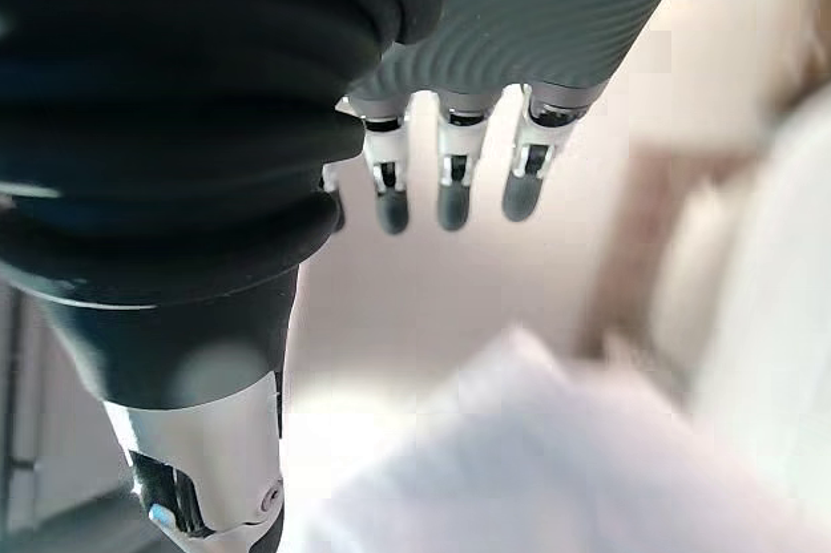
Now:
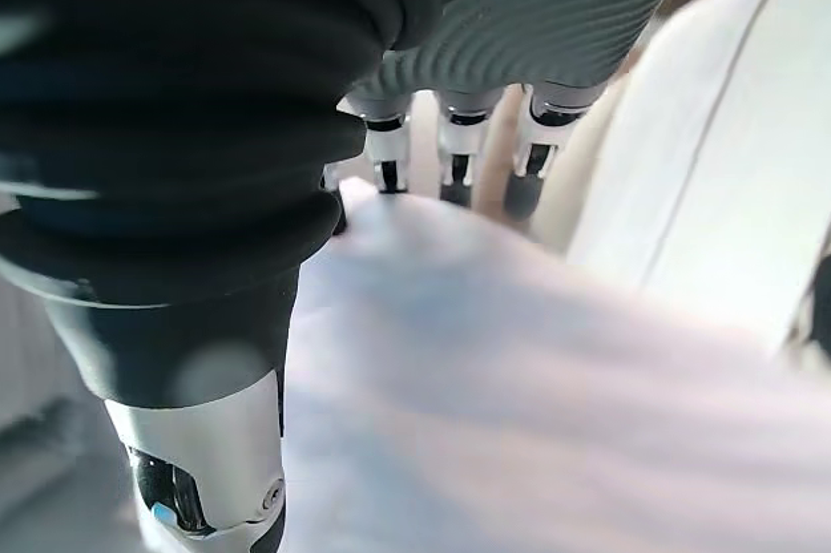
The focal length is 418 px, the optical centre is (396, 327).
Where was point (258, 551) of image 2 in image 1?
on the gripper
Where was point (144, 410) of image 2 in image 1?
on the gripper
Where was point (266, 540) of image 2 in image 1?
on the gripper
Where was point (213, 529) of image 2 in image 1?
on the gripper
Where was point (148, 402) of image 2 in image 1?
on the gripper
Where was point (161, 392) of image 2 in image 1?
on the gripper
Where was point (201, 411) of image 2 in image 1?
on the gripper
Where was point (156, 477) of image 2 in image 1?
on the gripper
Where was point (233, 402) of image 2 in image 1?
on the gripper
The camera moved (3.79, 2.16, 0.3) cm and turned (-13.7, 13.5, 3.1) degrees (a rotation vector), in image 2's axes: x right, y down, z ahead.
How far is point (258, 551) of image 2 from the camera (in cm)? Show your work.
Match in image 1: it moves with the camera, so can't triangulate
Estimated depth ≈ 10.8 cm
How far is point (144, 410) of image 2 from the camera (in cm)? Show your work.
Match in image 1: it moves with the camera, so can't triangulate
Estimated depth ≈ 7.8 cm
